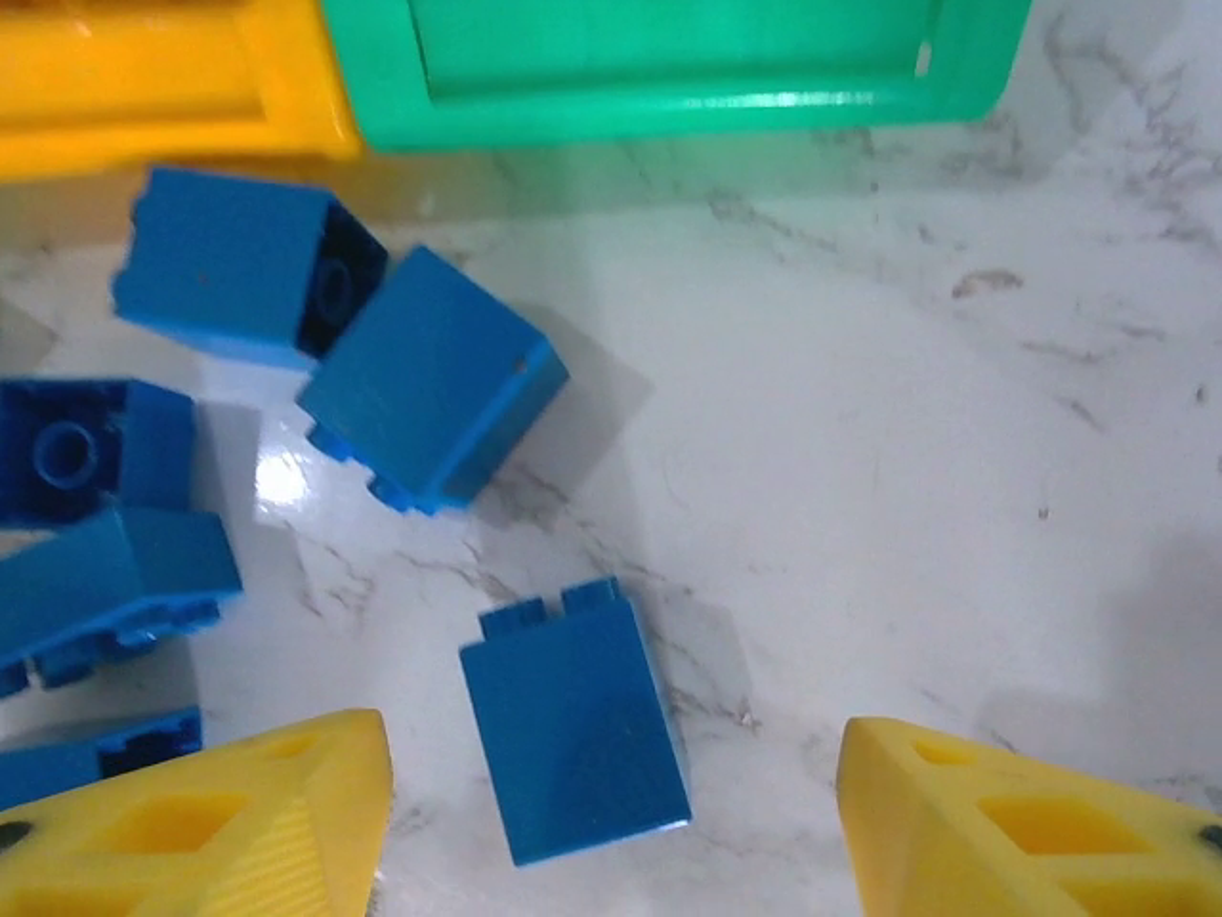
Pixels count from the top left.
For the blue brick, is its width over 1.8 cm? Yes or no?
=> yes
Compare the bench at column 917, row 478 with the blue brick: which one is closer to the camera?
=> blue brick
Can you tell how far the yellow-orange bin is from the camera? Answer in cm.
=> 14.1
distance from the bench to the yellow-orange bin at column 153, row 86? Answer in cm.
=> 17.0
